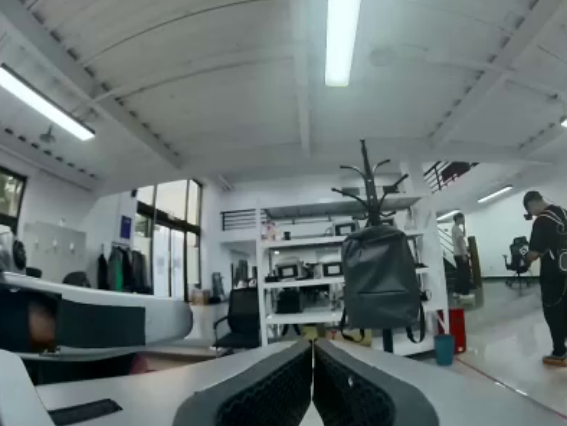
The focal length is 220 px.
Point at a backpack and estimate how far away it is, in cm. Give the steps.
Position in the image: (380, 272)
Opposite edges: (383, 225), (383, 328)
Size in the image = 328 - 225 = 103 px
Real size: about 41.1 cm
Depth = focal length * real size / size in the image = 220 * 41.1 / 103 = 87.8 cm
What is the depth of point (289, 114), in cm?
219.8
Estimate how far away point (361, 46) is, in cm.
139.9
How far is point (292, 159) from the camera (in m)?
2.82
